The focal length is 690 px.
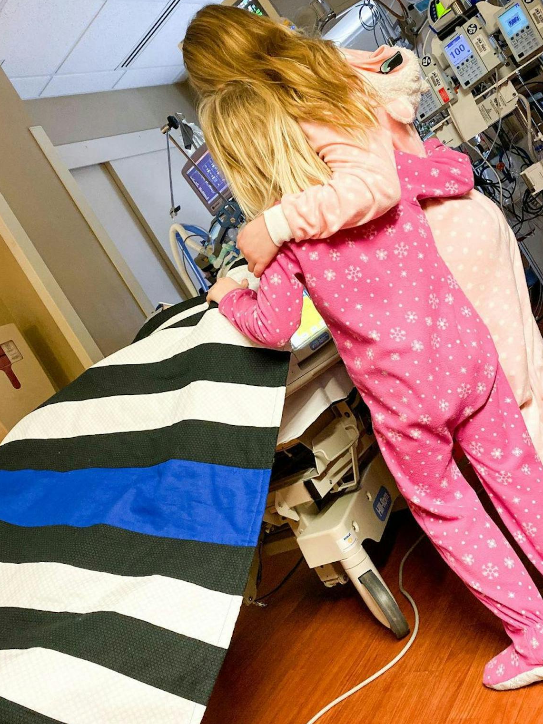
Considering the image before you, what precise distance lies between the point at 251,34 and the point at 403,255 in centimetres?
52

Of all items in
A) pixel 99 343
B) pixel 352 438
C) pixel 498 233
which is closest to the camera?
pixel 498 233

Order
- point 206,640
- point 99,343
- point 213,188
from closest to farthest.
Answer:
point 206,640 < point 213,188 < point 99,343

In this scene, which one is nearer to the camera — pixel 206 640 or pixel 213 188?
pixel 206 640

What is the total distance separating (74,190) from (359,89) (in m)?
2.80

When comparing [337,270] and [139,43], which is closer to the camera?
[337,270]

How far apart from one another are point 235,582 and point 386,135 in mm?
873

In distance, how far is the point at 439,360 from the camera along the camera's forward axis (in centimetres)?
126

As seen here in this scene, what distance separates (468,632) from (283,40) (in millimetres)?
1316

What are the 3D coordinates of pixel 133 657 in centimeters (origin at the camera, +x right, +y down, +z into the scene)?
(-22, 47, 110)

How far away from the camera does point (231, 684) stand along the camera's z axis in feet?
6.19

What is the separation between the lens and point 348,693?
1.56m

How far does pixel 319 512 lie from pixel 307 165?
905 millimetres

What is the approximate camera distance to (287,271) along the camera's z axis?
129cm

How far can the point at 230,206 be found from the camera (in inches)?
103

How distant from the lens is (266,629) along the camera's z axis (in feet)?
6.78

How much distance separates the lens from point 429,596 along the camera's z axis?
175 centimetres

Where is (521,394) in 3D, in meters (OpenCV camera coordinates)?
(0.50, 0.06, 1.38)

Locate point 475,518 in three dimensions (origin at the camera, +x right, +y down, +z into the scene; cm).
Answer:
(39, 30, 132)

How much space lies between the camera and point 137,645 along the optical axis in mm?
1109

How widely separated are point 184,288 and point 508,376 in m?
4.56

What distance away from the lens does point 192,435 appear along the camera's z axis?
1392 millimetres

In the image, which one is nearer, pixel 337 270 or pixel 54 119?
pixel 337 270
